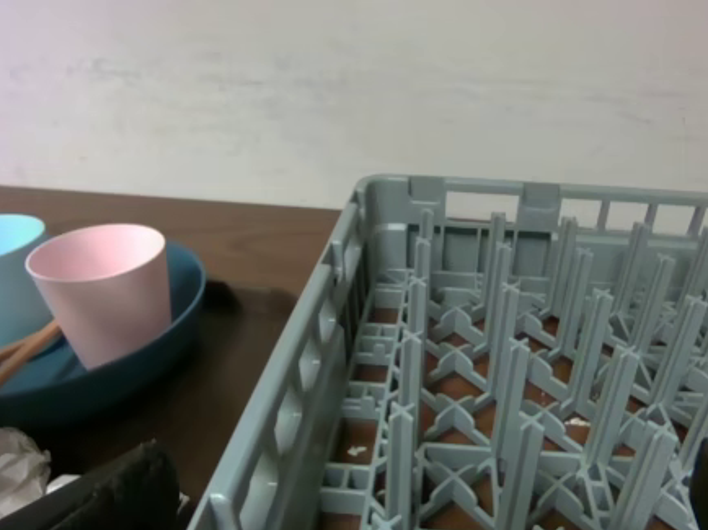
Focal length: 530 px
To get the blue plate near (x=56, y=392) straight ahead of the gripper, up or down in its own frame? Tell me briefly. It's down.
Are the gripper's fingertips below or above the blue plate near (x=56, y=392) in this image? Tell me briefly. The gripper's fingertips appear below the blue plate near (x=56, y=392) in the image.
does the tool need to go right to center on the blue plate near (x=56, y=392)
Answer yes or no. No
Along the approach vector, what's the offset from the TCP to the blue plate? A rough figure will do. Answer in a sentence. For the fingertips to be even with the blue plate, the arm must advance 16 centimeters.
